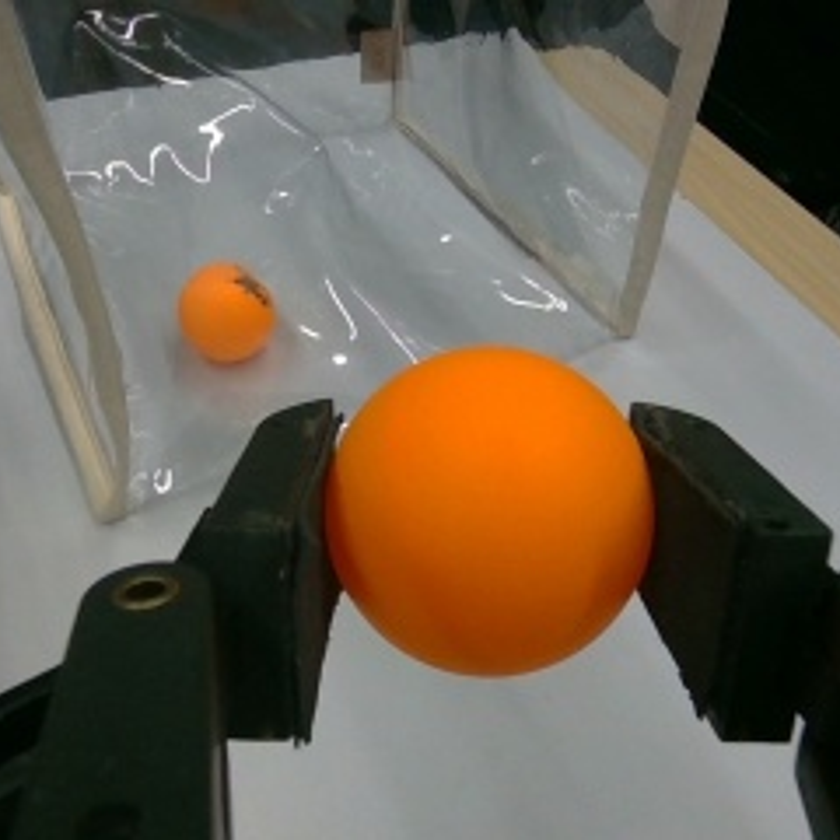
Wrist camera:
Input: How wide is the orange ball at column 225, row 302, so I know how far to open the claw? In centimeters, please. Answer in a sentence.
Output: The span of the orange ball at column 225, row 302 from edge to edge is 3.9 centimeters.
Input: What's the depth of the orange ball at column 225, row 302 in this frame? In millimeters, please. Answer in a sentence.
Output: The distance between the lens and the orange ball at column 225, row 302 is 304 millimeters.
